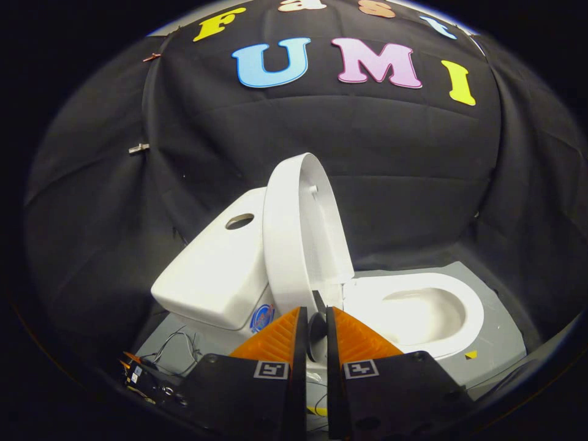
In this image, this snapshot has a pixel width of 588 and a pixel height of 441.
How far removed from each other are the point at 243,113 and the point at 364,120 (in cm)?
48.2

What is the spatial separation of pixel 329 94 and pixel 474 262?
1.317 meters

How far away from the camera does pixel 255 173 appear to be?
823mm

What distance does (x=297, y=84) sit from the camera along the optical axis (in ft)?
1.913

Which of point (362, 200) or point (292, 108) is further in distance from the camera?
point (362, 200)

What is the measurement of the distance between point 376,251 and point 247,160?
2.851ft

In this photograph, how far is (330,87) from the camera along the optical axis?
577mm

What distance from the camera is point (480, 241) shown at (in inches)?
30.39

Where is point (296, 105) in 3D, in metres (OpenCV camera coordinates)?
(-0.008, -0.508, 0.638)

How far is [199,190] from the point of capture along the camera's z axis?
2.948 feet

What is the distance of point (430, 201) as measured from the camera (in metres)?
0.794

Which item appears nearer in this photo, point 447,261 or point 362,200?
point 362,200

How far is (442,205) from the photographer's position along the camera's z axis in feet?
2.609

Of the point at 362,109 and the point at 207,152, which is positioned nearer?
the point at 362,109

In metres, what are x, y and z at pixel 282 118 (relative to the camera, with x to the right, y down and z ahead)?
(-0.057, -0.456, 0.675)

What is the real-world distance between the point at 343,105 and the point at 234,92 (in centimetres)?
44.8

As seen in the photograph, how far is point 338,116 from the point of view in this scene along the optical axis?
0.644 metres
